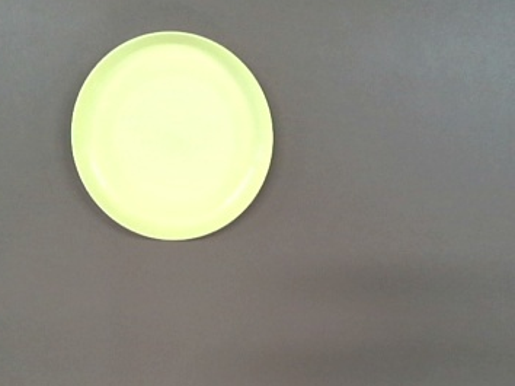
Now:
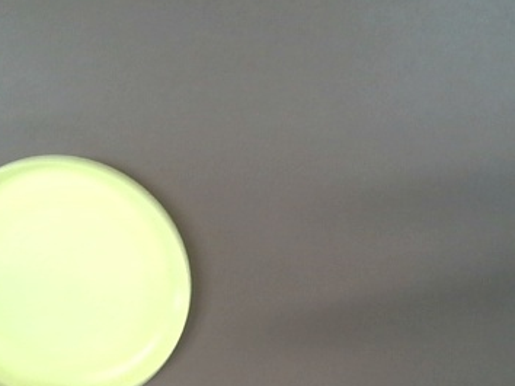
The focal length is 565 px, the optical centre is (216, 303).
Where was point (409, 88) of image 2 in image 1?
[458, 57]
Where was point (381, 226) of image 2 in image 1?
[414, 156]
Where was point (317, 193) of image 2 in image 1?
[375, 118]
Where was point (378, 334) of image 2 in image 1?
[391, 239]
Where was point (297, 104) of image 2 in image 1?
[378, 47]
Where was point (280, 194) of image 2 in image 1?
[348, 112]
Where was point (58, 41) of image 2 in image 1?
out of view
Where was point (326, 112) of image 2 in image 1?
[396, 59]
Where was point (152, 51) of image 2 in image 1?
out of view
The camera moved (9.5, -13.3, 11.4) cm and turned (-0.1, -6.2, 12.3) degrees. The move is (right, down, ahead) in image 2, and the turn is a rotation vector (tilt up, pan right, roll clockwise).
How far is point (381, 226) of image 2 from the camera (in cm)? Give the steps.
Match in image 1: (414, 156)
Lens distortion: small
Without the rotation = (414, 156) rotated by (0.1, 6.2, -12.3) degrees = (447, 102)
Disparity in y = 102 - 226 = -124 px
Pixels from centre = 102 - 303 = -201 px
Depth = (focal length * move down - pixels from centre * move ahead) / disparity = (565 * (-13.3) - (-201) * 11.4) / (-124) = (-7514.5 - (-2291.4)) / (-124) = -5223.1 / (-124) = 42.1 cm
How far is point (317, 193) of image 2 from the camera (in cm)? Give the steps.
Match in image 1: (375, 118)
Lens distortion: small
Without the rotation = (375, 118) rotated by (0.1, 6.2, -12.3) degrees = (397, 73)
Disparity in y = 73 - 193 = -120 px
Pixels from centre = 73 - 303 = -230 px
Depth = (focal length * move down - pixels from centre * move ahead) / disparity = (565 * (-13.3) - (-230) * 11.4) / (-120) = (-7514.5 - (-2622)) / (-120) = -4892.5 / (-120) = 40.8 cm
